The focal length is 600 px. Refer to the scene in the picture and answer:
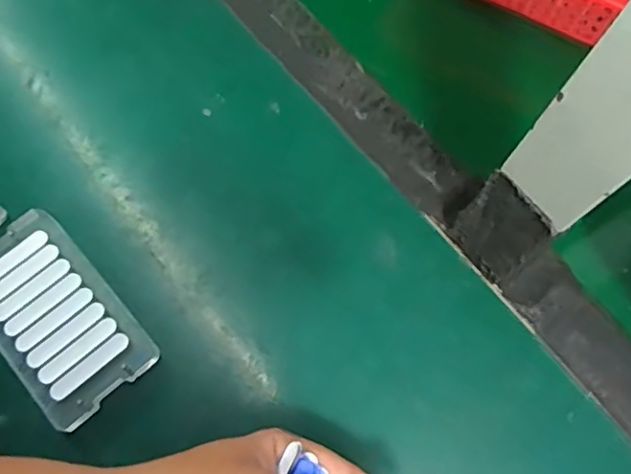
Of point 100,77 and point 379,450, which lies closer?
point 379,450

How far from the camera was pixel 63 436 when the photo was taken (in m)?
0.329

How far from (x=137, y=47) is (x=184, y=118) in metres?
0.068

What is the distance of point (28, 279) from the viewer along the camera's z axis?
0.346 metres

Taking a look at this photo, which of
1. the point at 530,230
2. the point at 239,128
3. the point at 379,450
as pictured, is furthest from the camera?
the point at 239,128

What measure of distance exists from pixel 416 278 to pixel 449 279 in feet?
0.063

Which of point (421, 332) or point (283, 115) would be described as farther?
point (283, 115)

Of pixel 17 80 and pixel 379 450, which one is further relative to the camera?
pixel 17 80

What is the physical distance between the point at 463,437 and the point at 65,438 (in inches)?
8.88

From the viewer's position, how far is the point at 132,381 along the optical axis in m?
0.338

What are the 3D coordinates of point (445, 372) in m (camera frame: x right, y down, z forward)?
(0.076, 0.079, 0.349)

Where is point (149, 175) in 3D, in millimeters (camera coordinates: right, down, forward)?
(-108, -40, 386)

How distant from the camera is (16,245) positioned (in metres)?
0.353

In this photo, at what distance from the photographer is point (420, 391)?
1.140 feet

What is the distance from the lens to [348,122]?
400mm

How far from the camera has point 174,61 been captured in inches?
16.42

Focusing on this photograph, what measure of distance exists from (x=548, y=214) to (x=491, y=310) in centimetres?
9.8

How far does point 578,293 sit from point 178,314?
240 millimetres

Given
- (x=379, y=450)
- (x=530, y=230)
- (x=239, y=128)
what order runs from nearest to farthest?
1. (x=530, y=230)
2. (x=379, y=450)
3. (x=239, y=128)

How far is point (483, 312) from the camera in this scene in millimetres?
358

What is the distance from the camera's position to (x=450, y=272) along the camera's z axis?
362 mm

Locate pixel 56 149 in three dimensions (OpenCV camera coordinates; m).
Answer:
(-0.171, -0.057, 0.387)

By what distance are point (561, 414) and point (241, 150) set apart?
0.820ft
